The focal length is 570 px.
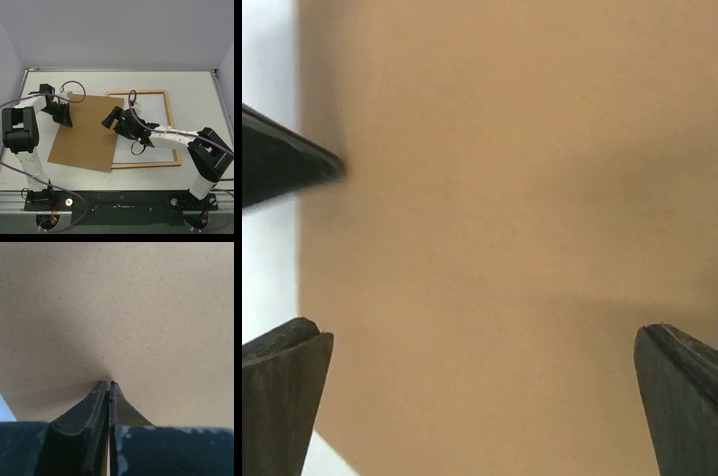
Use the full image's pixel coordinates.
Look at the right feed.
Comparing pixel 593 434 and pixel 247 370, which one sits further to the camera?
pixel 593 434

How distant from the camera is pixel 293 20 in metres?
0.364

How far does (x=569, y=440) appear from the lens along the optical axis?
23.4 centimetres

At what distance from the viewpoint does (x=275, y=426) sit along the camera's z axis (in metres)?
0.113

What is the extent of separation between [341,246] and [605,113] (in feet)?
0.667

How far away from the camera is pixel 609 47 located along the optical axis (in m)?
0.202

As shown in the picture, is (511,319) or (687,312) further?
(511,319)

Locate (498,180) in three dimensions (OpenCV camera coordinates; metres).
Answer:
(0.008, -0.025, 0.249)

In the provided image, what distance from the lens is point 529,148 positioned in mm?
233

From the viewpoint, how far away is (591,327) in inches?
8.67

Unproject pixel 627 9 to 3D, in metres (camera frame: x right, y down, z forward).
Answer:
(0.051, -0.078, 0.195)

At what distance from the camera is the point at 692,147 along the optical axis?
0.184m

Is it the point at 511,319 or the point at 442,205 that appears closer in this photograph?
the point at 511,319

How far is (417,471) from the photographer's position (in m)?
0.323

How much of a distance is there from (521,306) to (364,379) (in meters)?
0.151

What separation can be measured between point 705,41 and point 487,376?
0.171 meters

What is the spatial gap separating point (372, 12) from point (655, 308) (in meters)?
0.212
